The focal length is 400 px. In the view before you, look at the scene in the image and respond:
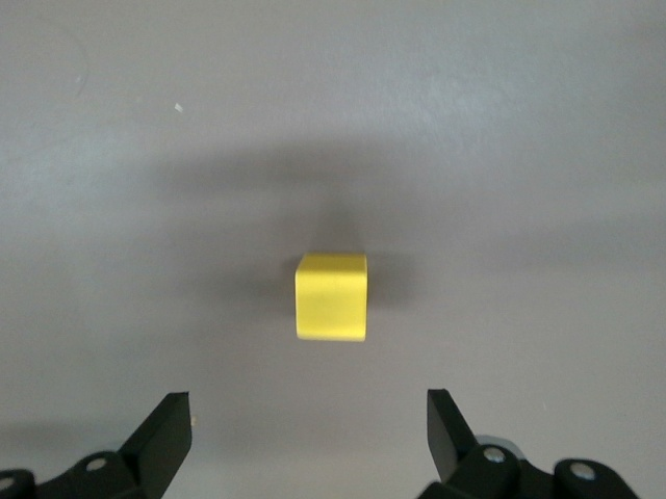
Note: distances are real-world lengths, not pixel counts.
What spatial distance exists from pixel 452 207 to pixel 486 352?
127 millimetres

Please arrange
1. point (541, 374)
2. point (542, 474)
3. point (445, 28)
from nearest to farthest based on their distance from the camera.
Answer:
point (542, 474)
point (445, 28)
point (541, 374)

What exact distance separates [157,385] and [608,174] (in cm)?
41.0

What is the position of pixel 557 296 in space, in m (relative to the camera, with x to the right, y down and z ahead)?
(0.175, 0.036, 0.317)

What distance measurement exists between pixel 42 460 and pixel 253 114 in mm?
403

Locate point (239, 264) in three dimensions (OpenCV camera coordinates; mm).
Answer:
(-79, 11, 331)

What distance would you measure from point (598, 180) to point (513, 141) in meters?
0.069

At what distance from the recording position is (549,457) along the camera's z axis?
35.6 cm

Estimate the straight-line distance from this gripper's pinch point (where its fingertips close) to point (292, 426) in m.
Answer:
0.229

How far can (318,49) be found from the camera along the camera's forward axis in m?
0.283

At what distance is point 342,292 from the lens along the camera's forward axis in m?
0.278

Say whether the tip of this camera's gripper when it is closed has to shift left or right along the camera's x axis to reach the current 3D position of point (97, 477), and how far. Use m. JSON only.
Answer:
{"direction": "left", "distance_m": 0.048}

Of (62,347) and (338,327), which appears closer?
(338,327)

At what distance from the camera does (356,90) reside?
0.289m

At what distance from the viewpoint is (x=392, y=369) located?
345mm

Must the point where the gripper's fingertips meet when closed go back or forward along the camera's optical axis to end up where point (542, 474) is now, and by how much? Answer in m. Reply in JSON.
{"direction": "back", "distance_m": 0.061}

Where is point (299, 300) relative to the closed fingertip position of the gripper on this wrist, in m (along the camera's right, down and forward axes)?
(-0.015, -0.025, 0.119)

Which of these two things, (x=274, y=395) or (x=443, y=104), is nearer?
(x=443, y=104)

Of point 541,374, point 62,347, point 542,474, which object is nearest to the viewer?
point 542,474

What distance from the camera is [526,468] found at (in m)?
0.104

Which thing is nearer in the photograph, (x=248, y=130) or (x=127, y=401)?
(x=248, y=130)

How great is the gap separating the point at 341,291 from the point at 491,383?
0.166 m

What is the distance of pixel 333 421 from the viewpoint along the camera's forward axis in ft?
1.190

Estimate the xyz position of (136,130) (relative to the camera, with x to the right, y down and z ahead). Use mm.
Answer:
(-153, -93, 309)

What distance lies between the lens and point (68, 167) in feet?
1.051

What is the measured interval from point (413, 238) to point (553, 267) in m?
0.111

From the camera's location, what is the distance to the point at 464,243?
0.312 meters
